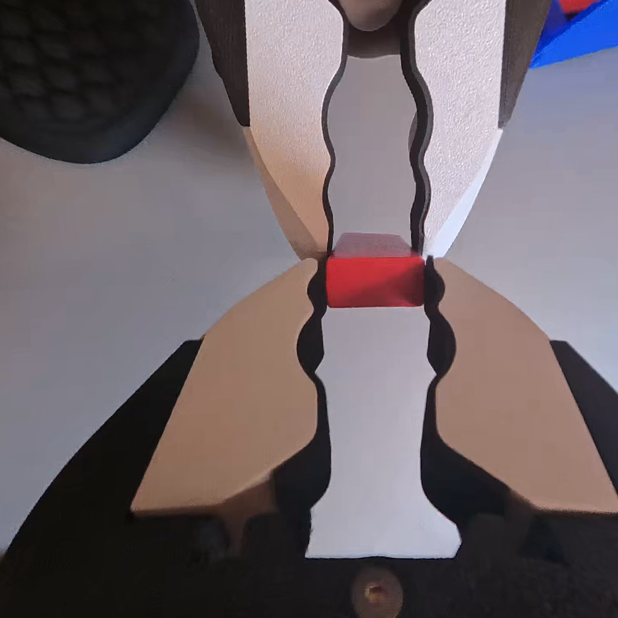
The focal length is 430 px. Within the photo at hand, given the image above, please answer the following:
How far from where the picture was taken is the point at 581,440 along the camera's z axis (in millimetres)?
66

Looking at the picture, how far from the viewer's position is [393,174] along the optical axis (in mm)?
264

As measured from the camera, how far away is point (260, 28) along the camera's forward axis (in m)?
0.12

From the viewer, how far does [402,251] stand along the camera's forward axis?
0.14 meters

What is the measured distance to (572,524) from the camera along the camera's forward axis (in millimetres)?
56

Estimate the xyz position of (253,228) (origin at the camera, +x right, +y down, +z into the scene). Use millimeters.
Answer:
(-30, -48, 262)

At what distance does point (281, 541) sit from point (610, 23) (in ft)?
1.00

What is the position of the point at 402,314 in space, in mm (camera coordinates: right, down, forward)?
(60, 3, 262)

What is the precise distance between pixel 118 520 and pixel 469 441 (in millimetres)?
53

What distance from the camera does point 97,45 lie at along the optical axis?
0.24 metres

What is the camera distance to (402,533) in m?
0.26

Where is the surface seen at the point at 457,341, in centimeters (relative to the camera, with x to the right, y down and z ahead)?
(3.3, 0.7, 9.0)

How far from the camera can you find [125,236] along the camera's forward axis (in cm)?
26.0

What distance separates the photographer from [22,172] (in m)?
0.26

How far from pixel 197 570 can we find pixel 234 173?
0.24 meters

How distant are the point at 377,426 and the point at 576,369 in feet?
0.63
